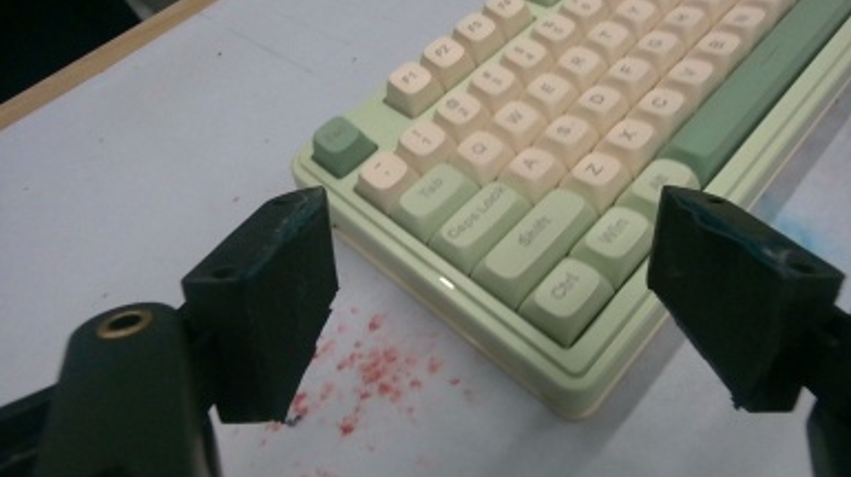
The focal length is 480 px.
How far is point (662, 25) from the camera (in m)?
0.189
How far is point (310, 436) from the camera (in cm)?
15.3
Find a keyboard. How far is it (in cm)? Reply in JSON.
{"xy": [597, 93], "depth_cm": 17.3}
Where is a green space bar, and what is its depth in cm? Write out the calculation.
Position in the image: (717, 129)
Endpoints: (748, 57), (784, 90)
Size in the image = sqrt((784 - 748)^2 + (90 - 57)^2) = 49 px
Real size: about 1.7 cm
Depth = focal length * real size / size in the image = 480 * 1.7 / 49 = 16.7 cm
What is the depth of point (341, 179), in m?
0.177
